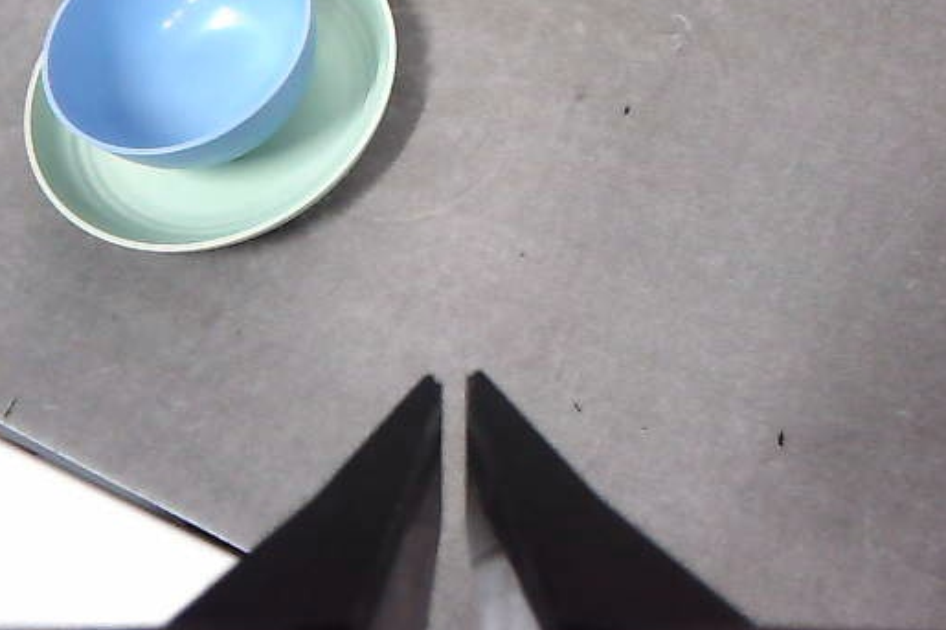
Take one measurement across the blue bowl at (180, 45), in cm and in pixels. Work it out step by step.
Physical size ≈ 13.6 cm
Edge pixels: (45, 44), (313, 44)
Size in the image = 313 − 45 = 268 px
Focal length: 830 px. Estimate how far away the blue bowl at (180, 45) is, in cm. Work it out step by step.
Depth = focal length × physical size / size in the image = 830 × 13.6 / 268 = 42.1 cm
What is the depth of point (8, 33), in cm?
49.6
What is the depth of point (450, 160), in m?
0.41
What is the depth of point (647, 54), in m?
0.42
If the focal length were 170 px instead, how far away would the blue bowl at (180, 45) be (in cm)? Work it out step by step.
Depth = focal length × physical size / size in the image = 170 × 13.6 / 268 = 8.6 cm
